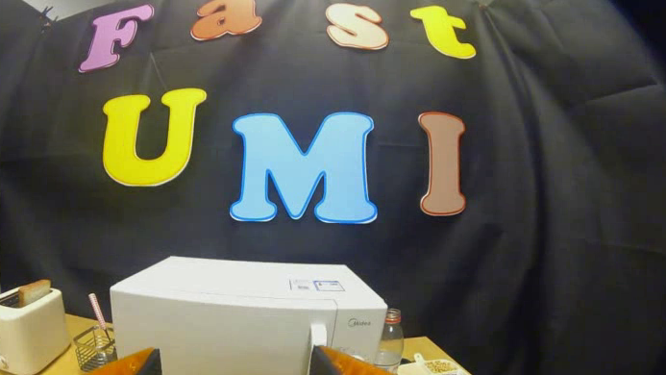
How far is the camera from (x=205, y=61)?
2.639ft

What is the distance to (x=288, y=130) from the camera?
776mm

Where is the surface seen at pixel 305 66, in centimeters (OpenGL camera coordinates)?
(-5.5, 38.4, -81.9)

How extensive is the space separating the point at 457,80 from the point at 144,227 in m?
1.016

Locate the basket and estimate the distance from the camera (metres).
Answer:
(94, 347), 0.386 metres

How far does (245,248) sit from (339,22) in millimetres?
815

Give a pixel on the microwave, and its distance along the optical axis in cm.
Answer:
(232,337), 35.7 cm

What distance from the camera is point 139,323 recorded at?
33.7 centimetres

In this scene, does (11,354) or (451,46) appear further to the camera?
(451,46)

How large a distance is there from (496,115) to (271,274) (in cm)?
81.8

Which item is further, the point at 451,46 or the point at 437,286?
the point at 451,46

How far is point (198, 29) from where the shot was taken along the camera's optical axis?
83.0 centimetres

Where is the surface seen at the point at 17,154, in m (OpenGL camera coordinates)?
(-0.992, 0.181, -0.639)

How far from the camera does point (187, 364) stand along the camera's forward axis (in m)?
0.344

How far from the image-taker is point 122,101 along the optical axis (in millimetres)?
746

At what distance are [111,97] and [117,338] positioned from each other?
0.806 meters

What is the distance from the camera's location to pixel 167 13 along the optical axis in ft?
2.750

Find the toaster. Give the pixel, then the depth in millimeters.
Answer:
[20, 333], 278 millimeters

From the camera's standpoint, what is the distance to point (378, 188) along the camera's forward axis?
0.770 m
